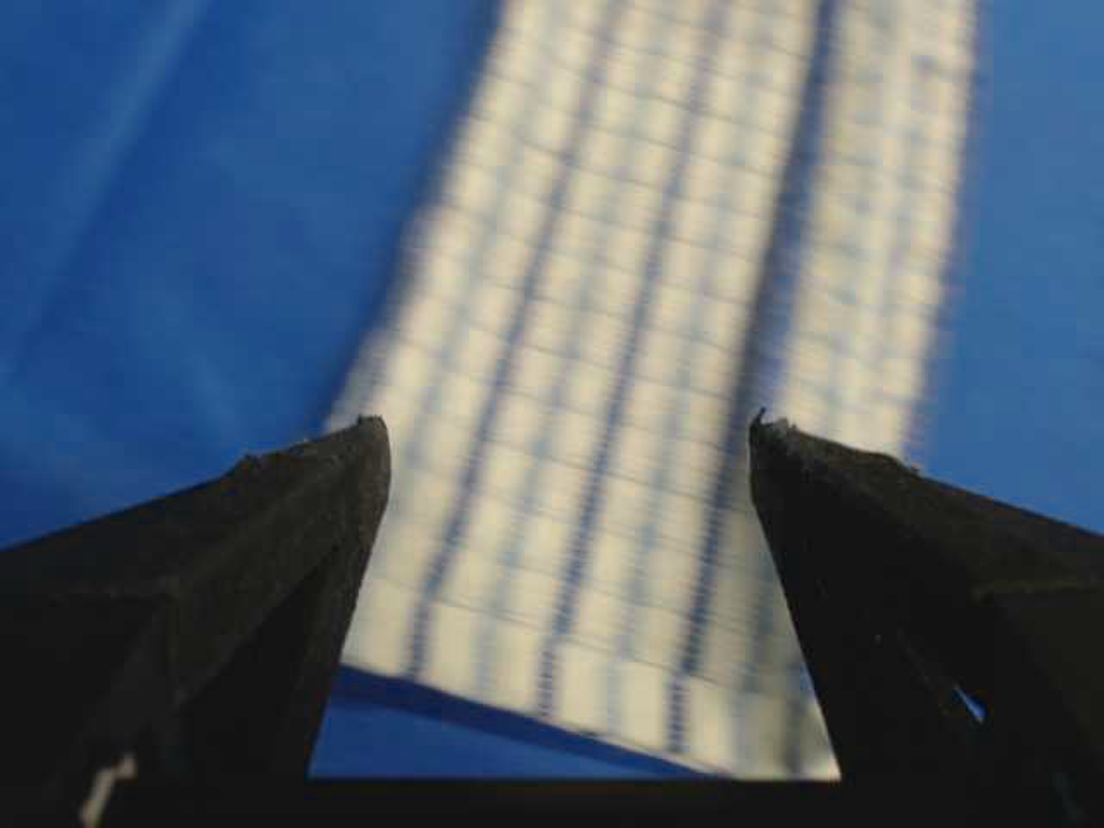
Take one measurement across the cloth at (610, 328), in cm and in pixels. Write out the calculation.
Physical span ≈ 13.0 cm
Opposite edges: (402, 276), (921, 407)
Span in pixels = √((921 − 402)² + (407 − 276)²) = 535 px
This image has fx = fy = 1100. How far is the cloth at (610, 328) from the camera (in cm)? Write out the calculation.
Depth = focal length × physical span / span in pixels = 1100 × 13.0 / 535 = 26.7 cm
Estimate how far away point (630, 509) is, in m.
0.248
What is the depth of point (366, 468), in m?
0.145
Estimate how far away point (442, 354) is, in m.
0.259
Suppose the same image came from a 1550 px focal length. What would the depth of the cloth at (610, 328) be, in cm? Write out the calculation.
Depth = focal length × physical span / span in pixels = 1550 × 13.0 / 535 = 37.7 cm
